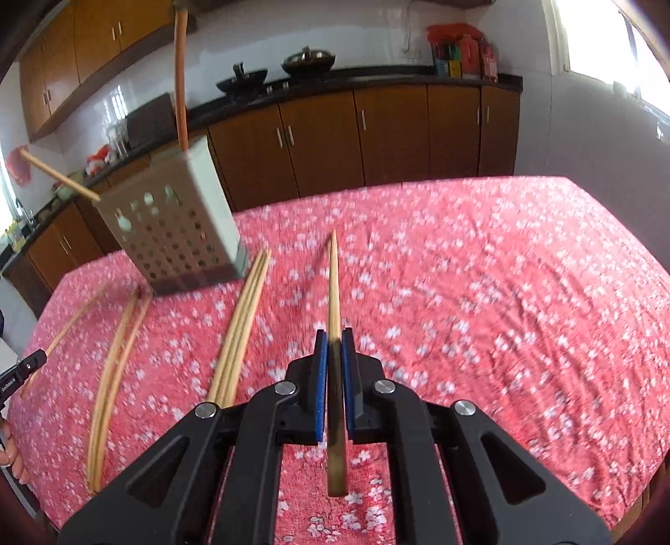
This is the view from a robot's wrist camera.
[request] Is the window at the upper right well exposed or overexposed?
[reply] Overexposed, nearly pure white
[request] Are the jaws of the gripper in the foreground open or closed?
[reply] The gripper is closed or nearly closed, with its jaws around a chopstick.
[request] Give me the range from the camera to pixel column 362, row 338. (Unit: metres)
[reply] 0.192
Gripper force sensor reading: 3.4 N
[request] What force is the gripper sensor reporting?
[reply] 3.4 N
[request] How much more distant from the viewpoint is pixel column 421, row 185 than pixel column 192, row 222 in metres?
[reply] 0.158
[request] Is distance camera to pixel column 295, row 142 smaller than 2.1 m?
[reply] yes
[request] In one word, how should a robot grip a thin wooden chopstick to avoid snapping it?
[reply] Gently
